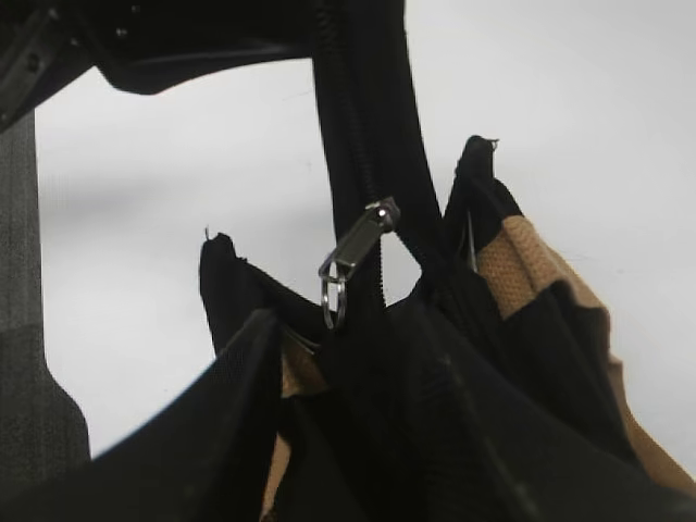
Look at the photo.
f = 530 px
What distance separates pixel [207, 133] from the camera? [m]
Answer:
0.43 m
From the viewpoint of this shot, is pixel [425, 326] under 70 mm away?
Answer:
nope
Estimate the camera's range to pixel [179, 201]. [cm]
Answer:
41 cm
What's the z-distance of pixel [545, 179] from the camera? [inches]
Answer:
16 in
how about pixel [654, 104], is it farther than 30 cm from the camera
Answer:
yep
